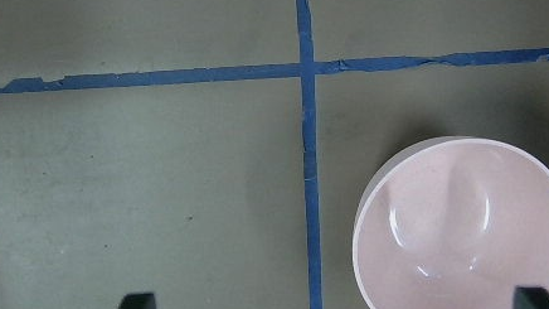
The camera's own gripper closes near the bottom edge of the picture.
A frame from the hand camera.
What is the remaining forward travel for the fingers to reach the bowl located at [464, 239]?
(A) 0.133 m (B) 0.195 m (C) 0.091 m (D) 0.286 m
(D) 0.286 m
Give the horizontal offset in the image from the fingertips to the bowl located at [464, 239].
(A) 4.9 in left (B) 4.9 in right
(B) 4.9 in right
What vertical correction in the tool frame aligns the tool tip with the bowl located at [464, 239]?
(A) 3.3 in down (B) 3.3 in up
(A) 3.3 in down
